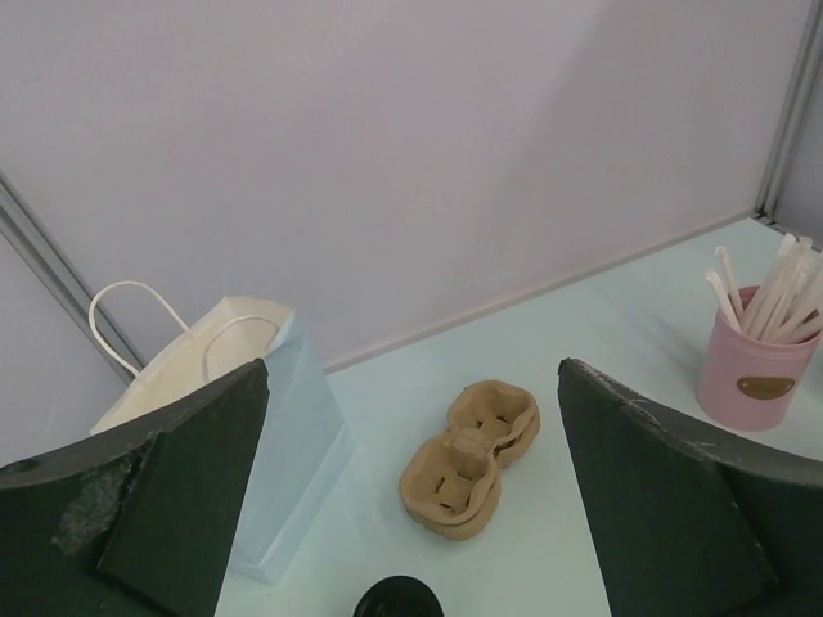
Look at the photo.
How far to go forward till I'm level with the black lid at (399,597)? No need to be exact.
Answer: 14 mm.
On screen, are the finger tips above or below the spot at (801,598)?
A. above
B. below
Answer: A. above
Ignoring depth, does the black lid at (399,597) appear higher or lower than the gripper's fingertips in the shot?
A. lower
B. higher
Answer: A. lower
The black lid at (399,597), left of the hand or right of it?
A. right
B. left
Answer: B. left
